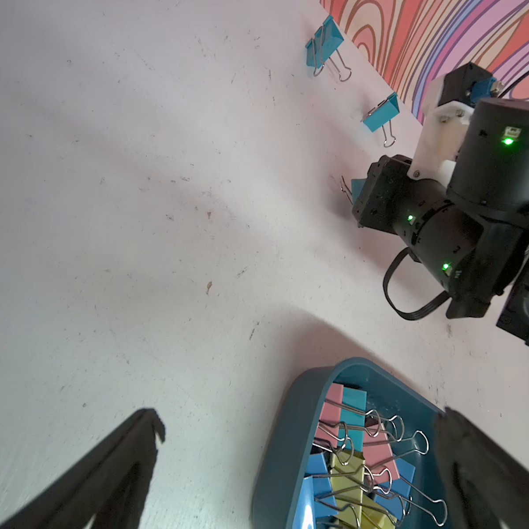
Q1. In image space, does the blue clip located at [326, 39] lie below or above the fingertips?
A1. The blue clip located at [326, 39] appears above the fingertips in the image.

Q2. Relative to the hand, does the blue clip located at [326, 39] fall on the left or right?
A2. Right.

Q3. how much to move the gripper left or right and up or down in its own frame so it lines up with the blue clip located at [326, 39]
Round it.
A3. It's 0.04 m to the right and 0.15 m up.

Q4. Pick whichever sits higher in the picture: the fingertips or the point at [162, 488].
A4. The fingertips are higher in the picture.

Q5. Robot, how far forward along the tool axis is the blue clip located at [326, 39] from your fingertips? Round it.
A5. About 0.40 m, forward only.

